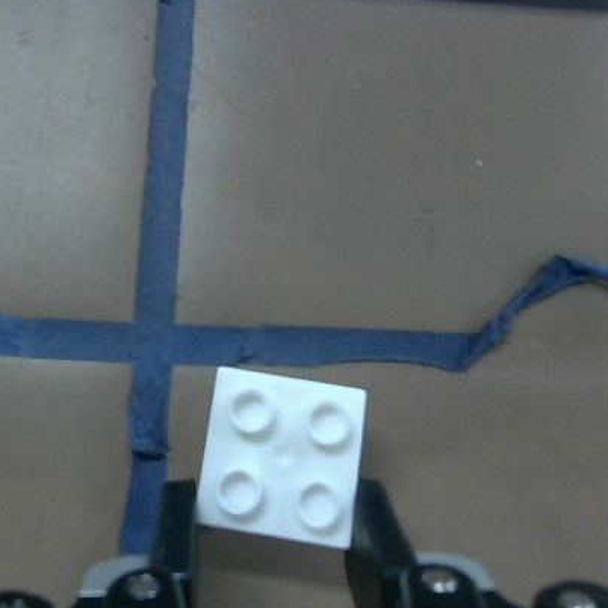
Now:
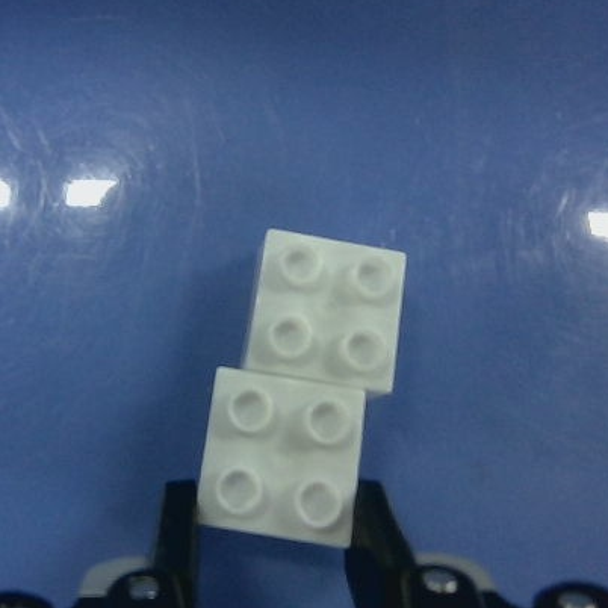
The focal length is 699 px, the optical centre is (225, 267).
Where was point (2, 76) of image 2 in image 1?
out of view
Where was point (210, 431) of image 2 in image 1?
moved
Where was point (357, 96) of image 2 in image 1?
out of view
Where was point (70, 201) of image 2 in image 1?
out of view
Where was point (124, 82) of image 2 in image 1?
out of view
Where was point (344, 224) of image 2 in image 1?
out of view
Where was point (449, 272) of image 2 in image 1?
out of view
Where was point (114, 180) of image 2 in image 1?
out of view
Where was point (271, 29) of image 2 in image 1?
out of view
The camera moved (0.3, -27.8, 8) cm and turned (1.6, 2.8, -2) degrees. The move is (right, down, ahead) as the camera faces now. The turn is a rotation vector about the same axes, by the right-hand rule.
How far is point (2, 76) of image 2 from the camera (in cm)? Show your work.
In image 1: out of view, so can't triangulate
Estimated depth ≈ 18.2 cm
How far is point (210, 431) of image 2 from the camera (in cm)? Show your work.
In image 1: it moved, so can't triangulate
Estimated depth ≈ 14.2 cm
